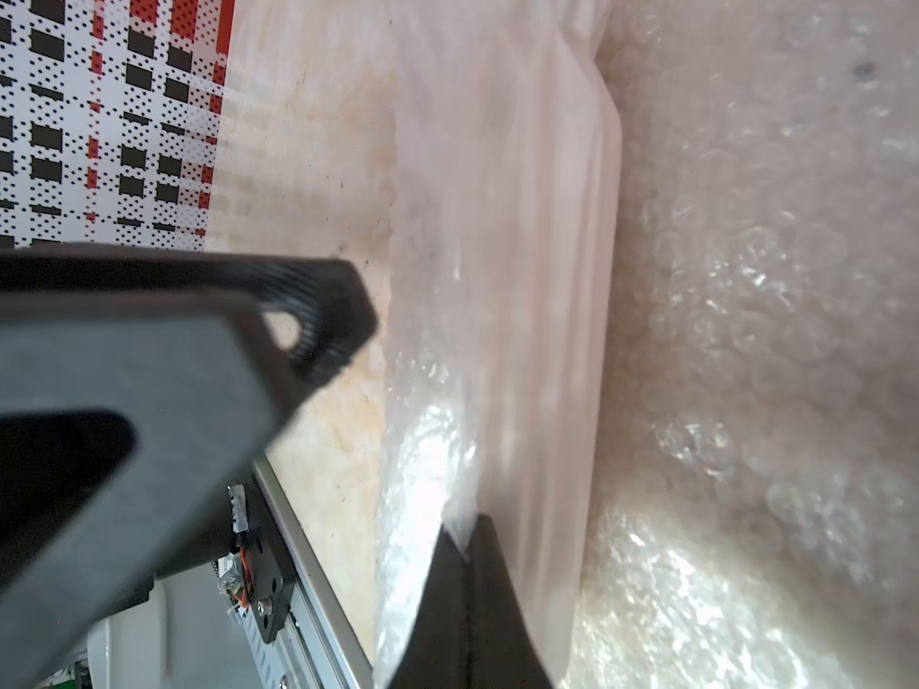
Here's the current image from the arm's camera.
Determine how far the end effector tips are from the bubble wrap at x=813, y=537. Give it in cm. 8 centimetres
